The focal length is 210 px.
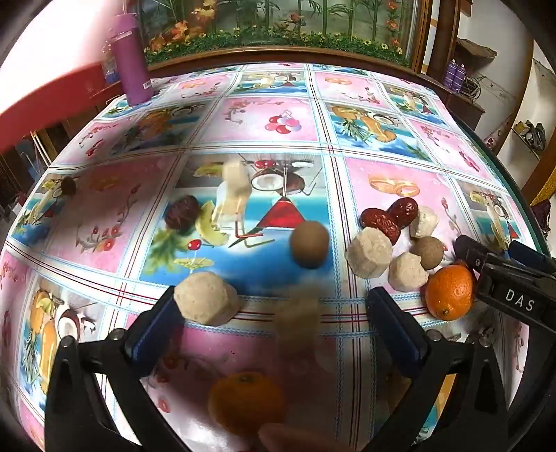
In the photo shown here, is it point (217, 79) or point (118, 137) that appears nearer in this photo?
point (118, 137)

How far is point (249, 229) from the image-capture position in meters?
0.138

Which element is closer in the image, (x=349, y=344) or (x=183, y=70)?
(x=349, y=344)

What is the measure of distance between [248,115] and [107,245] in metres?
0.209

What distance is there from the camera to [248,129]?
0.696 feet

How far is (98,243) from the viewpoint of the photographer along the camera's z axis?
5.10 inches

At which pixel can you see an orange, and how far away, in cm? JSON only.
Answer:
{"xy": [245, 403], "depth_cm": 7.7}

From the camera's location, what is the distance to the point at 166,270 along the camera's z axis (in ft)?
0.393

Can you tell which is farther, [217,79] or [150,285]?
[217,79]

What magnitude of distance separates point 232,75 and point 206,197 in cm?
34.6

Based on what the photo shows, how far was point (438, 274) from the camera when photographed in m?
0.095

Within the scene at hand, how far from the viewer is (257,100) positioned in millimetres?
265

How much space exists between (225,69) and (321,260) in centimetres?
47.7

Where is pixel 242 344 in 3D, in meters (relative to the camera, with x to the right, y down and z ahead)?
(-0.017, 0.058, 0.097)

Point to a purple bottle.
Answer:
(132,58)

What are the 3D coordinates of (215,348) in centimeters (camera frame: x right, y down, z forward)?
(-3.1, 6.1, 9.5)

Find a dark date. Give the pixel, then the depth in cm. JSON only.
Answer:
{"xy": [182, 212], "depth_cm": 14.6}

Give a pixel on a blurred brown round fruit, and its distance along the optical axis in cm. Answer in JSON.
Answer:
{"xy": [298, 313], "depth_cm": 10.2}

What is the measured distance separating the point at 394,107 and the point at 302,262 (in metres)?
0.347

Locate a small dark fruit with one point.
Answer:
(70, 185)

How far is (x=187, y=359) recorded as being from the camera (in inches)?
3.54

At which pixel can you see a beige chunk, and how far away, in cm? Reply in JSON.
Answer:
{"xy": [205, 302], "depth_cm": 8.5}

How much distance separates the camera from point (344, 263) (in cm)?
12.4
